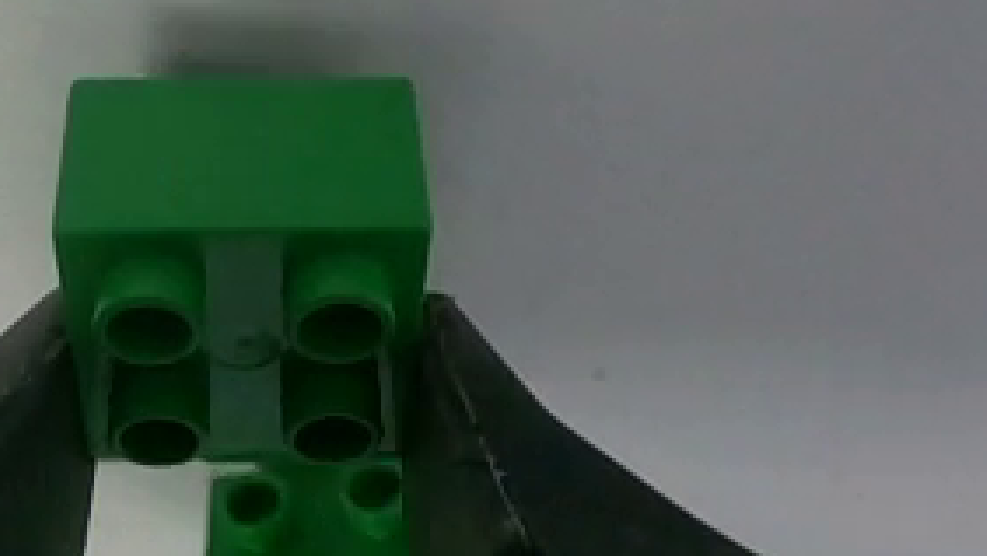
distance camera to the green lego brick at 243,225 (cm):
11.4
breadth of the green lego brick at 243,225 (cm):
3.1
